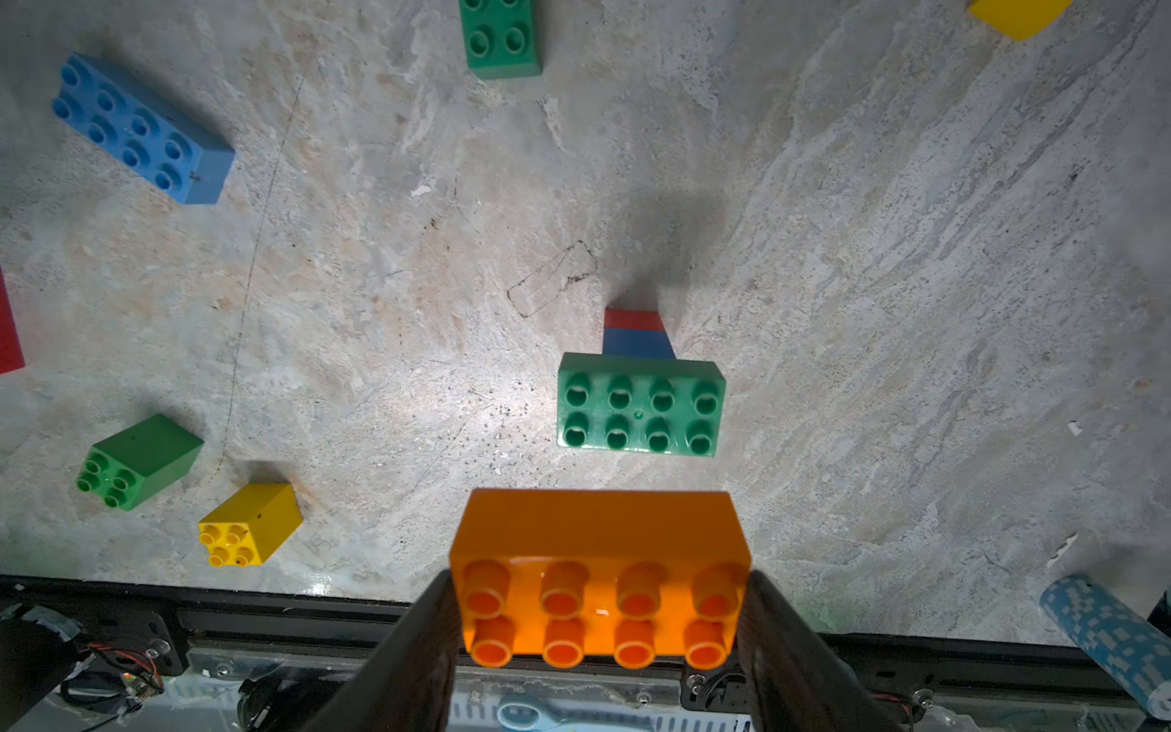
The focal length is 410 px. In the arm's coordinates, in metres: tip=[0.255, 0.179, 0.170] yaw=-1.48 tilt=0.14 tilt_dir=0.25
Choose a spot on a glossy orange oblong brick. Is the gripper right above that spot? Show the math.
Glossy orange oblong brick: pixel (602, 544)
Going straight down, the gripper lands at: (598, 596)
Error right in the image ≈ 0.001 m
Error up in the image ≈ 0.016 m
Image right, in the arm's axes = (cos(yaw), sin(yaw)) = (cos(-1.48), sin(-1.48)) = (0.091, -0.996)
Image up, in the arm's axes = (-sin(yaw), cos(yaw)) = (0.996, 0.091)
Move = error right × image right + error up × image up = 0.001 × (0.091, -0.996) + 0.016 × (0.996, 0.091) = (0.016, 0.000) m
Goal = tip + move = (0.255, 0.179) + (0.016, 0.000) = (0.271, 0.179) m
Distance to move = √(0.016² + 0.000²) = 0.016 m
Lined up (within 0.02 m)? 0.016 < 0.02, so yes
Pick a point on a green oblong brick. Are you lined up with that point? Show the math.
Green oblong brick: pixel (640, 406)
Going straight down, the gripper lands at: (598, 596)
Error right in the image ≈ 0.014 m
Error up in the image ≈ 0.013 m
Image right, in the arm's axes = (cos(yaw), sin(yaw)) = (cos(-1.48), sin(-1.48)) = (0.091, -0.996)
Image up, in the arm's axes = (-sin(yaw), cos(yaw)) = (0.996, 0.091)
Move = error right × image right + error up × image up = 0.014 × (0.091, -0.996) + 0.013 × (0.996, 0.091) = (0.014, -0.013) m
Goal = tip + move = (0.255, 0.179) + (0.014, -0.013) = (0.269, 0.166) m
Distance to move = √(0.014² + (-0.013)²) = 0.019 m
Lined up (within 0.02 m)? 0.019 < 0.02, so yes
